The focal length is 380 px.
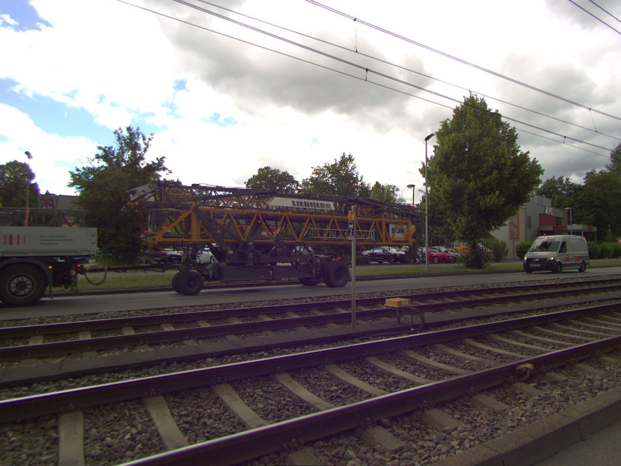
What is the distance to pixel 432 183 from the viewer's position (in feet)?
89.0

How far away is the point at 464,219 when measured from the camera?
25.3 meters

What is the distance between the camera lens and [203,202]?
13.2 meters

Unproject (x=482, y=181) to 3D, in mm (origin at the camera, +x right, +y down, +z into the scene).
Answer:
(11188, -3183, 25226)

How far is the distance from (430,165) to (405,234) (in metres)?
12.5

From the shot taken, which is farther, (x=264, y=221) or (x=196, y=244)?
(x=264, y=221)

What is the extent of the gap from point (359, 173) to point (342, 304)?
2220 centimetres

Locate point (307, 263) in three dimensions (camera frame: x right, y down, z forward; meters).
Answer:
(-0.16, 1.29, 16.61)

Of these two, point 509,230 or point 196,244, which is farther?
point 509,230

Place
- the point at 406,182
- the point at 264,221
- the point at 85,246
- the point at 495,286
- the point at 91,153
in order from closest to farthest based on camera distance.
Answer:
the point at 85,246
the point at 495,286
the point at 264,221
the point at 91,153
the point at 406,182

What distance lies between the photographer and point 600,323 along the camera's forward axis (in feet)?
23.9

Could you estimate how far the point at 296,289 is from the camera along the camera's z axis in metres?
13.0

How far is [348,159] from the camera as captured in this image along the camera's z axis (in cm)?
2946

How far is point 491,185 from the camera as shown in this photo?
25180 millimetres

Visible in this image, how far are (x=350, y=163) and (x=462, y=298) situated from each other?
68.5 feet

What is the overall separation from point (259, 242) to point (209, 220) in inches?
75.6

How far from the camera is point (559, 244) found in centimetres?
2612

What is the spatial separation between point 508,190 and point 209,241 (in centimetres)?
2309

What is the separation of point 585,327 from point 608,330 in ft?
1.12

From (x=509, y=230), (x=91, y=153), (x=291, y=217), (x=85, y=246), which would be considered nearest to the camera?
(x=85, y=246)

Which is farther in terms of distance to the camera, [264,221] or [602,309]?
[264,221]

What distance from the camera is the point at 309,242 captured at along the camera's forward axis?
15.2m

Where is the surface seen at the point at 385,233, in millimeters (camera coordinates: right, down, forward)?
(3485, 33, 17992)
